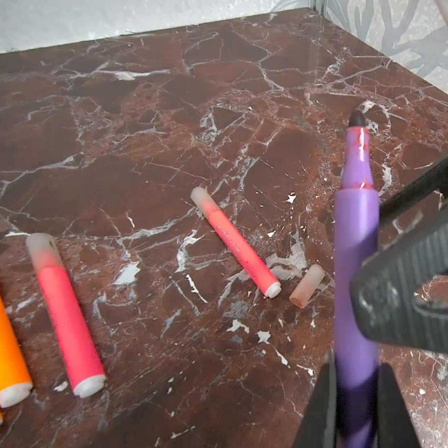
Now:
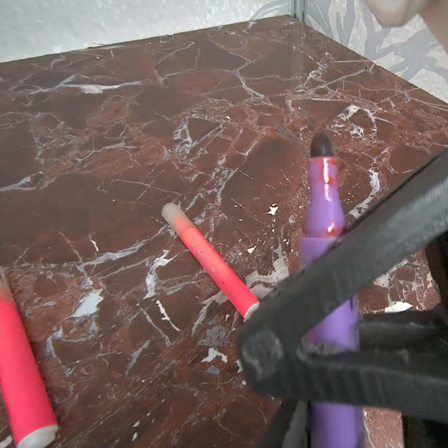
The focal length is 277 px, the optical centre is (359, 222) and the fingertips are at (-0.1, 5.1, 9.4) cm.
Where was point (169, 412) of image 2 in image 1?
[198, 372]
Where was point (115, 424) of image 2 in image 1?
[153, 378]
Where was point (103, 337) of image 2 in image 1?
[141, 304]
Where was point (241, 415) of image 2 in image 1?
[261, 379]
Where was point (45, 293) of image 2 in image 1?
[89, 262]
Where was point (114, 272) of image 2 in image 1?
[148, 247]
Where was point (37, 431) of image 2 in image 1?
[90, 378]
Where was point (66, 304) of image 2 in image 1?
[108, 273]
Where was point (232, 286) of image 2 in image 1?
[254, 266]
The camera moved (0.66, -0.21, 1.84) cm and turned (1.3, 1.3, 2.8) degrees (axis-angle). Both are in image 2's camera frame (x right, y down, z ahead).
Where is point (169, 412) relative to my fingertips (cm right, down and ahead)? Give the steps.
Match in image 1: (198, 372)
Lens distortion: small
Without the rotation = (198, 372) rotated by (-1.3, -1.3, -2.8) degrees = (195, 390)
Disparity in x = 195 − 169 = 26 px
Pixels from centre = 195 − 359 = -164 px
Depth = (focal length × move right − pixels from centre × move ahead) ÷ disparity = (277 × 0.66 − (-164) × 1.84) ÷ 26 = (182.82 − (-301.76)) ÷ 26 = 484.58 ÷ 26 = 18.6 cm
Right of the camera ≈ -12.7 cm
Down from the camera ≈ 11.9 cm
From the fingertips = (right, down, depth) − fingertips = (-12.7, 11.9, 18.6) − (-0.1, 5.1, 9.4) = (-12.6, 6.8, 9.2) cm
Between the fingers? no
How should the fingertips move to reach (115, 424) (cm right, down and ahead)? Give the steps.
Match in image 1: (153, 378)
Lens distortion: small
Without the rotation = (153, 378) rotated by (-1.3, -1.3, -2.8) degrees = (148, 400)
Disparity in x = 148 − 115 = 33 px
Pixels from centre = 148 − 359 = -211 px
Depth = (focal length × move right − pixels from centre × move ahead) ÷ disparity = (277 × 0.66 − (-211) × 1.84) ÷ 33 = (182.82 − (-388.24)) ÷ 33 = 571.06 ÷ 33 = 17.3 cm
Right of the camera ≈ -15.3 cm
Down from the camera ≈ 11.8 cm
From the fingertips = (right, down, depth) − fingertips = (-15.3, 11.8, 17.3) − (-0.1, 5.1, 9.4) = (-15.2, 6.7, 7.9) cm
Between the fingers? no
